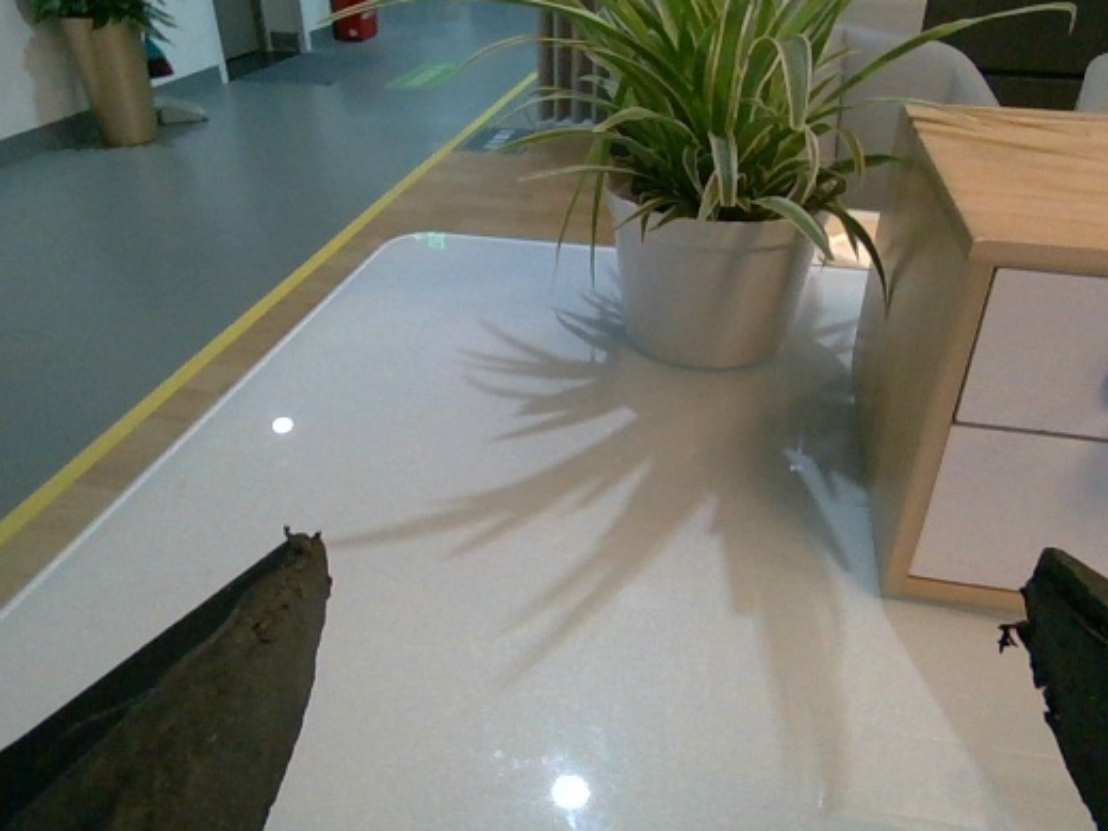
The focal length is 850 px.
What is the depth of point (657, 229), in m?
0.603
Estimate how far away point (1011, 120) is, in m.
0.532
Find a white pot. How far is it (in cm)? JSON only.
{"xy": [708, 288], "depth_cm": 62.0}
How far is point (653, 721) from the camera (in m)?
0.399
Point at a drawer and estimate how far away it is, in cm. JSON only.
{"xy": [1053, 337], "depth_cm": 36.3}
